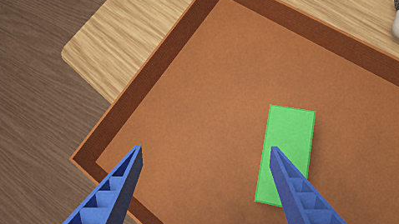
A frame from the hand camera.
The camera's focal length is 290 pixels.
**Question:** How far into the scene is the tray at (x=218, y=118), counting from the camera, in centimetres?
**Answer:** 28.6 cm

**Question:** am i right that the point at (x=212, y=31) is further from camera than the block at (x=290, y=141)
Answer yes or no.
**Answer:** Yes

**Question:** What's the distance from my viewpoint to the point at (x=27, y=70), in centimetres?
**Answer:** 35.5 cm

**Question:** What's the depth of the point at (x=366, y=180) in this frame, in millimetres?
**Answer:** 245 mm

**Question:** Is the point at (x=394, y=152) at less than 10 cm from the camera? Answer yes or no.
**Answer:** No

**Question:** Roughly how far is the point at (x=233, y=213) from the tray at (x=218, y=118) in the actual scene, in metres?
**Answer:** 0.088 m

